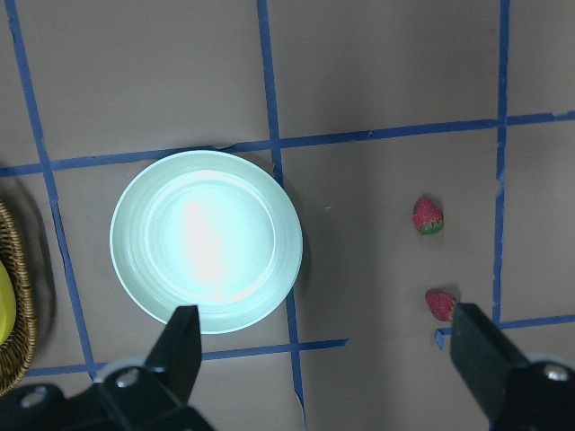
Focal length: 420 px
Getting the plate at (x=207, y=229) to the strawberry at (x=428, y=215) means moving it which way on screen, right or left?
right
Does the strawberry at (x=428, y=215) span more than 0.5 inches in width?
Yes.
